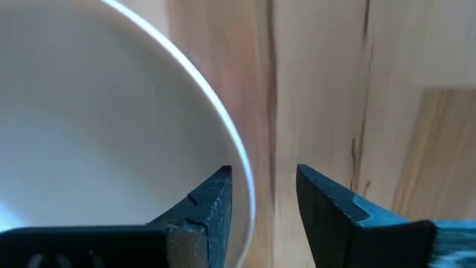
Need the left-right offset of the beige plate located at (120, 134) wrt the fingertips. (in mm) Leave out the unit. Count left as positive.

73

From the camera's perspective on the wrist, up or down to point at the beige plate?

up

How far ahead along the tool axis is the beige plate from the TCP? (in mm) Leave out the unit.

19

